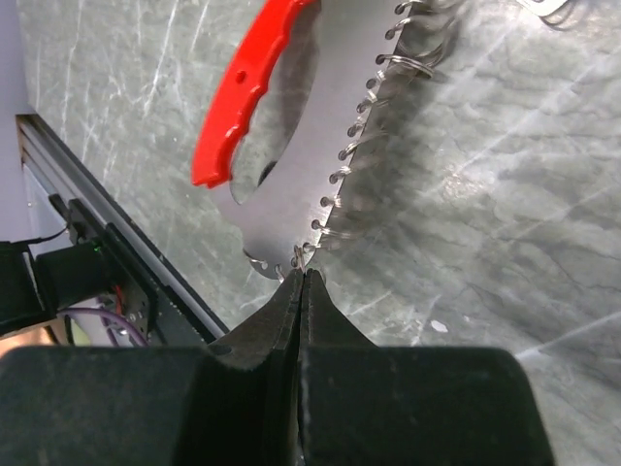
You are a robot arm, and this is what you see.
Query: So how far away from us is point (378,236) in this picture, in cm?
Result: 19.3
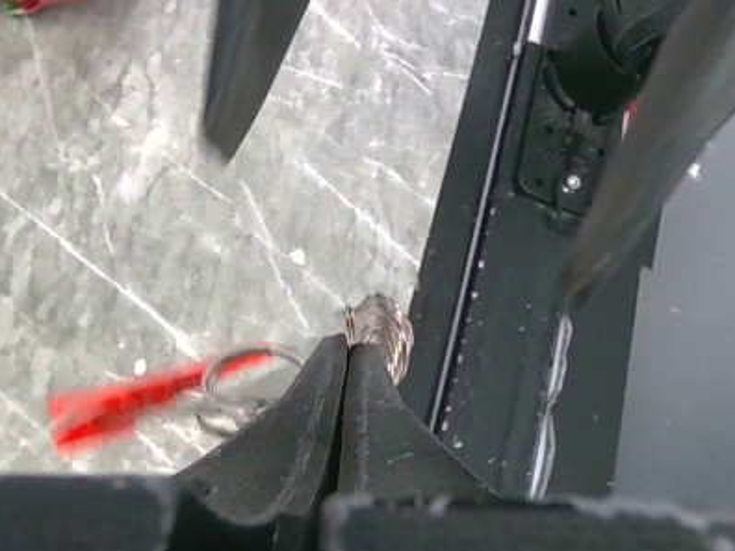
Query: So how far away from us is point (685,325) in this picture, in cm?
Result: 48.9
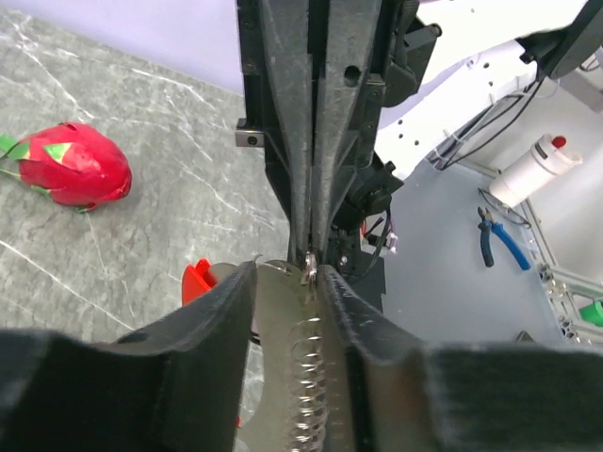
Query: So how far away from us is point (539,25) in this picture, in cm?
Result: 34.0
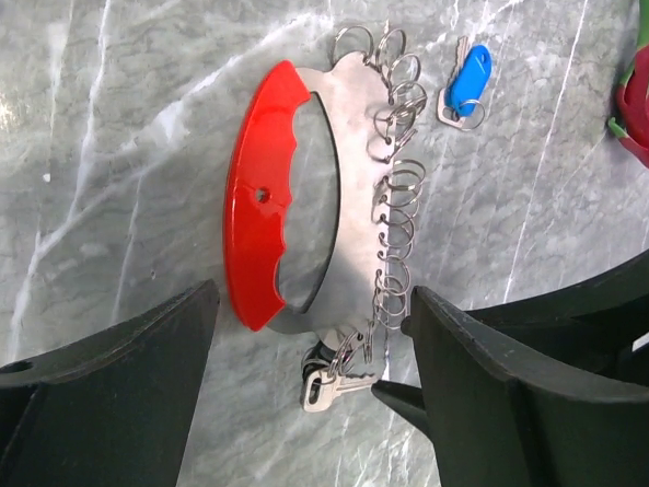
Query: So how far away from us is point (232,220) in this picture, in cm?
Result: 17.8
